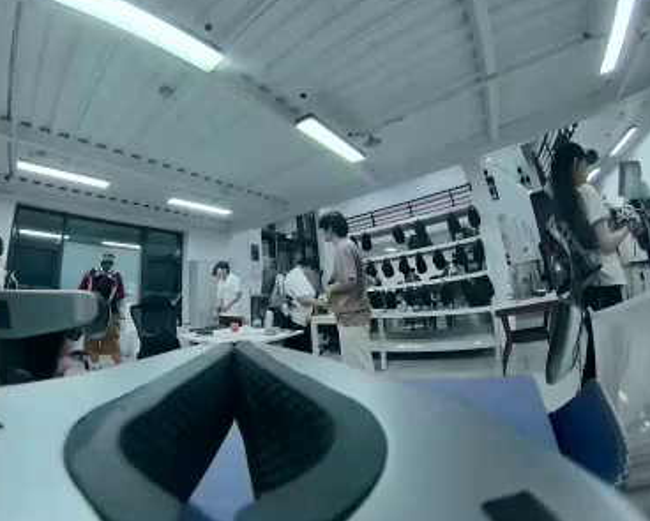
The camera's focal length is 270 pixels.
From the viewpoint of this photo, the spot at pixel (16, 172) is 2.13 m away.
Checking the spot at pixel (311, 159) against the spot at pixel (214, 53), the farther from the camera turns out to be the spot at pixel (311, 159).
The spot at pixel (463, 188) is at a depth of 4.26 m.
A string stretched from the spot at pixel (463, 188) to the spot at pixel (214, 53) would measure 4.17 m.
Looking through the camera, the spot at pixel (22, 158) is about 1.79 m away.
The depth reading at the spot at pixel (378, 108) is 2.85 m.
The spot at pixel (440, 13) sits 1.64 m from the camera.
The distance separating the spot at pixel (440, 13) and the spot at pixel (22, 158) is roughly 4.92 m.
